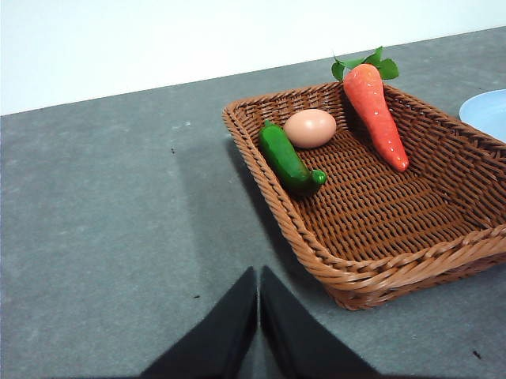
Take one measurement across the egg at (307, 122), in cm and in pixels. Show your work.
Real size ≈ 4.5 cm
Endpoints: (300, 110), (322, 144)
Size in pixels = √((322 - 300)² + (144 - 110)²) = 40 px
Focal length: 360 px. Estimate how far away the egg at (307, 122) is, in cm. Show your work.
Depth = focal length · real size / size in pixels = 360 · 4.5 / 40 = 40.5 cm
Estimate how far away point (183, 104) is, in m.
0.611
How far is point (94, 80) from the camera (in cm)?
66.6
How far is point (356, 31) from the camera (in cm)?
76.4
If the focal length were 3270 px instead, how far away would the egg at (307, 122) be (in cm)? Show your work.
Depth = focal length · real size / size in pixels = 3270 · 4.5 / 40 = 367.9 cm
